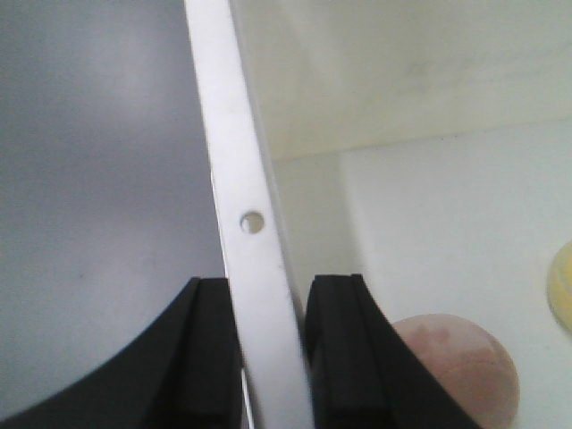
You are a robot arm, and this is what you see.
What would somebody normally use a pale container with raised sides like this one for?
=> It is normally used for holding or carrying things together.
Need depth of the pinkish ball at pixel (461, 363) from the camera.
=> 26.9 centimetres
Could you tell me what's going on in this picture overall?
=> Two dark gripper fingers are at the bottom of the view, on either side of the white rim of a pale container. Inside the container are a pinkish round object and part of a yellow one at the right edge. A plain grey surface lies outside the container on the left.
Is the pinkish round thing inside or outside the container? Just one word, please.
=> Inside
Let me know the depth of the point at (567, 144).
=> 39.4 centimetres
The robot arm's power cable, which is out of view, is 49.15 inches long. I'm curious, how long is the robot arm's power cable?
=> The robot arm's power cable is 49.15 inches long.
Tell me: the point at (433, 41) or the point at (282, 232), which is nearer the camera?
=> The point at (282, 232)
